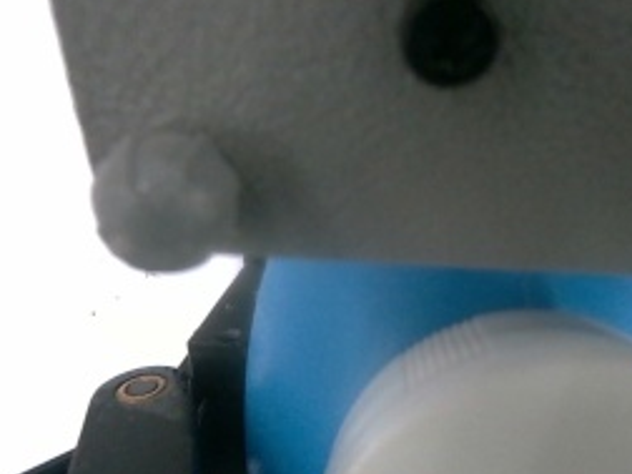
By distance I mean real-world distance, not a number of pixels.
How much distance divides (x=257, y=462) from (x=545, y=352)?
48 millimetres

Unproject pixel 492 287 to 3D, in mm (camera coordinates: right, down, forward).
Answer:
(23, 7, 70)

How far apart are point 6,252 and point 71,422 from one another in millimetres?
109

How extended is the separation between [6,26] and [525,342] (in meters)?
0.362

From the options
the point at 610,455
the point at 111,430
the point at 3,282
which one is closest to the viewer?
the point at 610,455

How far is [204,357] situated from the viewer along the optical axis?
3.56 inches

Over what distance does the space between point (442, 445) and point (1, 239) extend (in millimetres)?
351

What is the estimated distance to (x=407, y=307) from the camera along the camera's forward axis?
71 mm

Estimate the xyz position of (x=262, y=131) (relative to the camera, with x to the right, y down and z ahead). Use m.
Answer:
(-0.004, -0.009, 0.047)

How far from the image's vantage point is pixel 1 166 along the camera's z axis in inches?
13.44

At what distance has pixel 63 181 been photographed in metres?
0.339

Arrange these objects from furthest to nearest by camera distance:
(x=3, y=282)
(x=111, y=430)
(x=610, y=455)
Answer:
(x=3, y=282), (x=111, y=430), (x=610, y=455)

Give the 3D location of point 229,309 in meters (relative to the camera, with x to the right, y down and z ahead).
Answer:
(-0.015, 0.013, 0.098)

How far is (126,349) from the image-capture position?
344 millimetres

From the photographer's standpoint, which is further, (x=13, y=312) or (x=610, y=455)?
(x=13, y=312)

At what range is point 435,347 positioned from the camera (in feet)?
0.216

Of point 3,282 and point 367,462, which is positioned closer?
point 367,462

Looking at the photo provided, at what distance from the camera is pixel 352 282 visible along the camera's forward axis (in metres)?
0.075

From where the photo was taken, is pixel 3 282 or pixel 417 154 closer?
pixel 417 154

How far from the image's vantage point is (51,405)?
350 millimetres

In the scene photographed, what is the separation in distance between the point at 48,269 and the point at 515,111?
1.140ft

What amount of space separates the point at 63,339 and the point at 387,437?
33.2 centimetres

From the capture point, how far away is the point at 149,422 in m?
0.077
